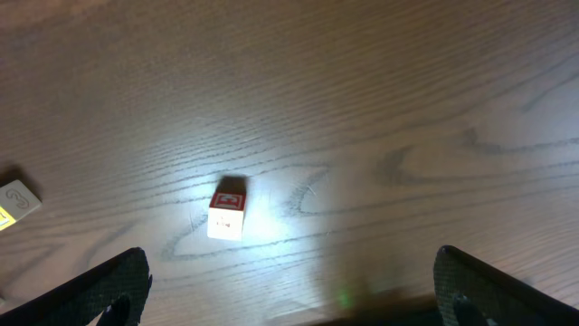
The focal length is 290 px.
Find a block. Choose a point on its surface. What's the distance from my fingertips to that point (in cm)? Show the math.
Where the fingertips would meet: pixel (286, 269), depth: about 9.5 cm
Block: pixel (228, 203), depth: about 25.7 cm
Forward = object depth - fingertip depth = 25.7 - 9.5 = 16.2 cm
Right of the fingertips: about -5.1 cm
Down from the fingertips: about 0.2 cm
Distance = sqrt(forward^2 + right^2 + down^2) = sqrt(16.2^2 + (-5.1)^2 + 0.2^2) = 17.0 cm
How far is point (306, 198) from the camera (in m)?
0.281
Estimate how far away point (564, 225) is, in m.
0.303
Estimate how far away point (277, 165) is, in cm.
26.7
